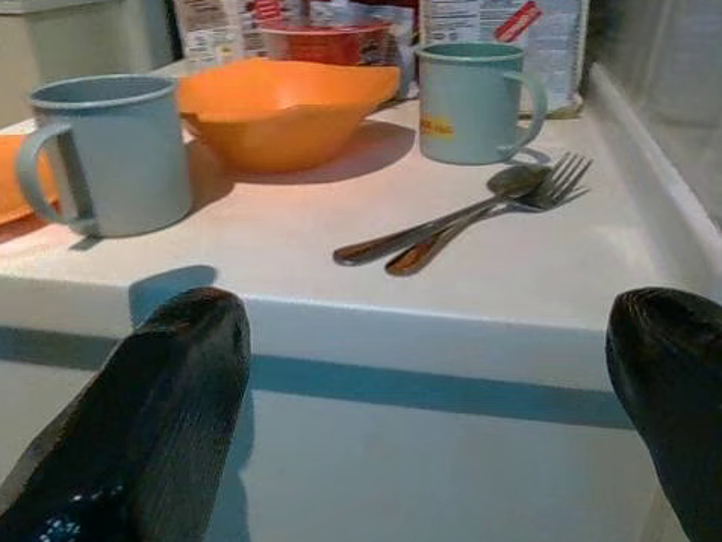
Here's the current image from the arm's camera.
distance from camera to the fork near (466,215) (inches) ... 14.0
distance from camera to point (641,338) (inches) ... 3.5
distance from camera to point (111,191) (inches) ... 13.5
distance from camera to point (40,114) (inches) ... 12.7
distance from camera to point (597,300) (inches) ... 11.1
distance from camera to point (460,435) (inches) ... 12.8
